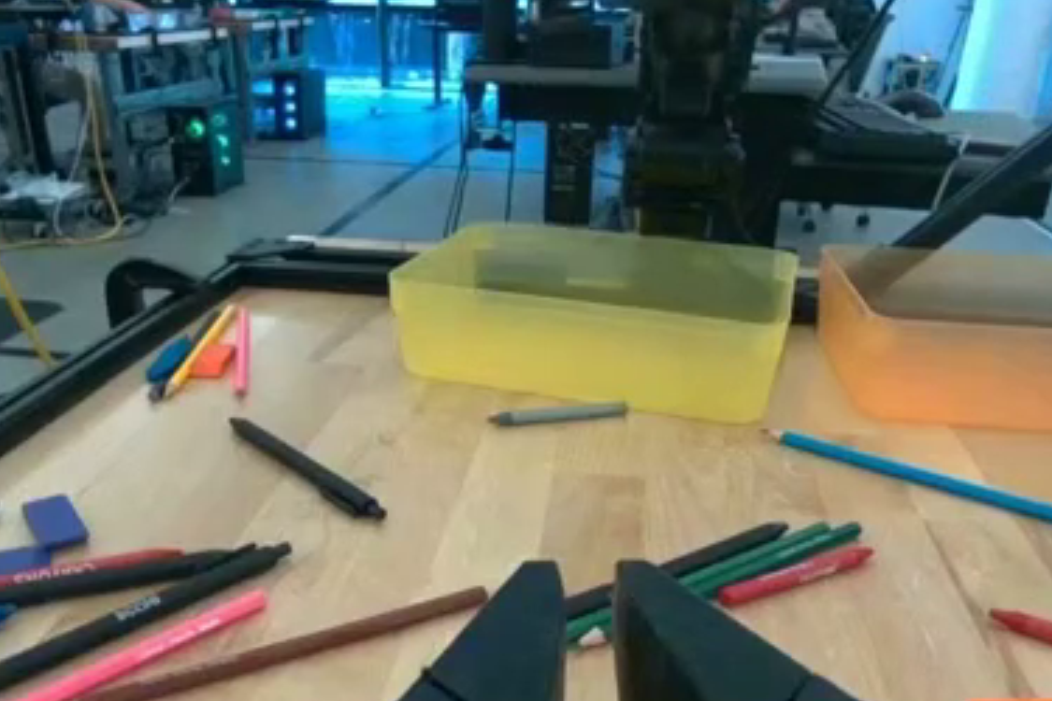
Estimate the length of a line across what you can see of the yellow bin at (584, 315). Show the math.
Physical size ≈ 24.7 cm
Edge pixels: (390, 285), (784, 341)
Size in pixels = √((784 - 390)² + (341 - 285)²) = 398 px
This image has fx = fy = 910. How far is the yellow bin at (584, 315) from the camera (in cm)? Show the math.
Distance = focal length · physical size / size in pixels = 910 · 24.7 / 398 = 56.5 cm
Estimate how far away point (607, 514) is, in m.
0.46
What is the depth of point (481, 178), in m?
4.91
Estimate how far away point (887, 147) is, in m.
1.05
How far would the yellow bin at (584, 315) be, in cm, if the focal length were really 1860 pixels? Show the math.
Distance = focal length · physical size / size in pixels = 1860 · 24.7 / 398 = 115.4 cm
